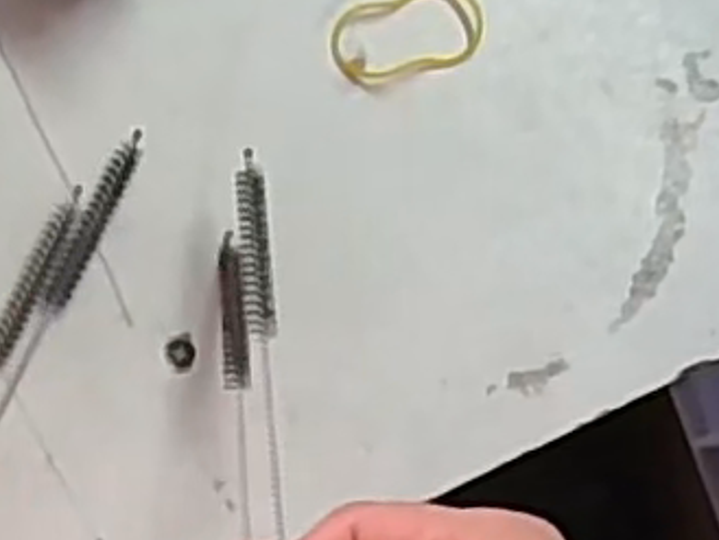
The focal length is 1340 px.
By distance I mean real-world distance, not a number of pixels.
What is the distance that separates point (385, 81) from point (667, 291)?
0.332 feet

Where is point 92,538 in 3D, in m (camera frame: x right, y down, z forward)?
(-0.073, 0.073, 0.361)

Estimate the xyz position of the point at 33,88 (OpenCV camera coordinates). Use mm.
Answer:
(-91, -51, 373)

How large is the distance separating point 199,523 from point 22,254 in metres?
0.088

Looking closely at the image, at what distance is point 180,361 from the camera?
37.1 cm

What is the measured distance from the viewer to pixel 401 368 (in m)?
0.379

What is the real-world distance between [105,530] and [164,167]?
10.2 cm

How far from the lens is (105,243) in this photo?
14.64 inches

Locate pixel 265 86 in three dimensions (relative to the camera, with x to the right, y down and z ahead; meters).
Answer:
(-0.027, -0.052, 0.384)

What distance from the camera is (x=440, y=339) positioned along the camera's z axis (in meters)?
0.382

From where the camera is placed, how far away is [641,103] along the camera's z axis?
401mm

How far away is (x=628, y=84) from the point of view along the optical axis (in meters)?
0.401

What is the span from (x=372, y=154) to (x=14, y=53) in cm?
10.5

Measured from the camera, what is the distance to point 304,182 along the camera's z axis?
15.00 inches

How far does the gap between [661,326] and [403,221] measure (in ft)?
0.264

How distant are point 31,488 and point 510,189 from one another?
0.159 m

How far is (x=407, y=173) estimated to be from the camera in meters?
0.386

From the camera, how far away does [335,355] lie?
37.7 cm
